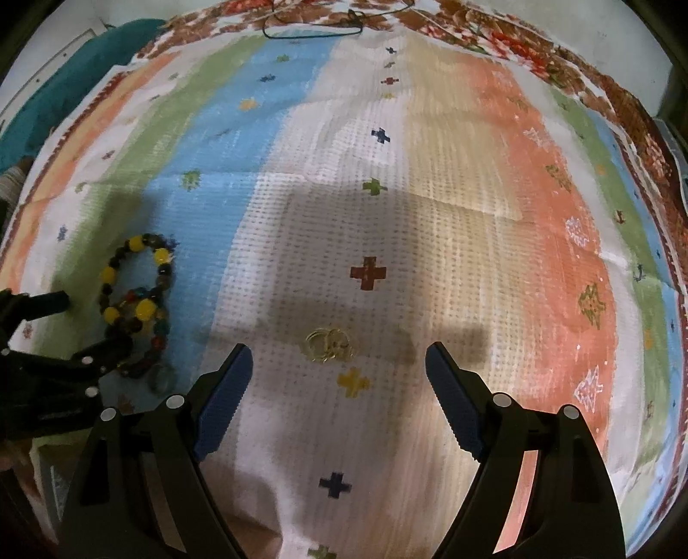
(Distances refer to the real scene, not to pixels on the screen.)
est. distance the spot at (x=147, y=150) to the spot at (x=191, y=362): 9 inches
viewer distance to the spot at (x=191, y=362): 5 inches
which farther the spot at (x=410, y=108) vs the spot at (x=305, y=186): the spot at (x=410, y=108)
